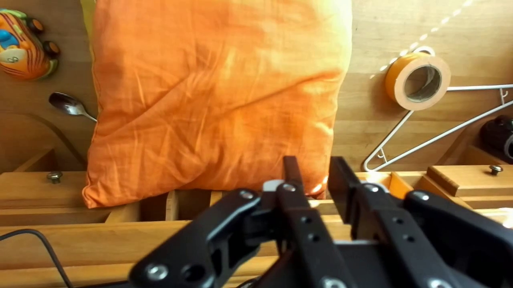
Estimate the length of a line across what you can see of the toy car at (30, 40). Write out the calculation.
Actual size: about 10.9 cm
Endpoints: (30, 17), (30, 79)
Size in the image = 79 - 17 = 62 px
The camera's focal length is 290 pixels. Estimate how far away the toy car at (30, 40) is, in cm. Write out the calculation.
Depth = focal length * actual size / size in the image = 290 * 10.9 / 62 = 51.0 cm
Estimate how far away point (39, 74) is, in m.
0.541
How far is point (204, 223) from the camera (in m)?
0.102
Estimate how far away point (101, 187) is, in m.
0.414
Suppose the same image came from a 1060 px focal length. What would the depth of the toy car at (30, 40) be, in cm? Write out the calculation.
Depth = focal length * actual size / size in the image = 1060 * 10.9 / 62 = 186.4 cm
